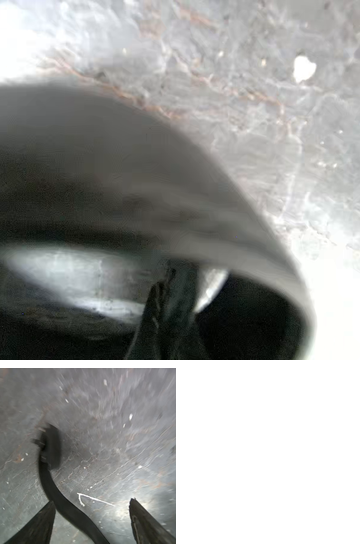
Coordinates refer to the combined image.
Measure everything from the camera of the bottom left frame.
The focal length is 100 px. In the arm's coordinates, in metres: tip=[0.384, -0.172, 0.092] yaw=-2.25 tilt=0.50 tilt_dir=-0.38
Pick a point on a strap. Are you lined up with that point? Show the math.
Strap: pixel (49, 477)
Spot straight below the gripper: (99, 485)
Gap right in the image ≈ -0.092 m
Gap up in the image ≈ 0.008 m
Image right, in the arm's axes = (cos(yaw), sin(yaw)) = (cos(-2.25), sin(-2.25)) = (-0.628, -0.778)
Image up, in the arm's axes = (-sin(yaw), cos(yaw)) = (0.778, -0.628)
Move = gap right · image right + gap up · image up = -0.092 · (-0.628, -0.778) + 0.008 · (0.778, -0.628) = (0.064, 0.067) m
Goal = tip + move = (0.384, -0.172) + (0.064, 0.067) = (0.448, -0.105) m
Length of the move = √(0.064² + 0.067²) = 0.093 m
Lined up (within 0.02 m)? 0.093 ≥ 0.02, so no
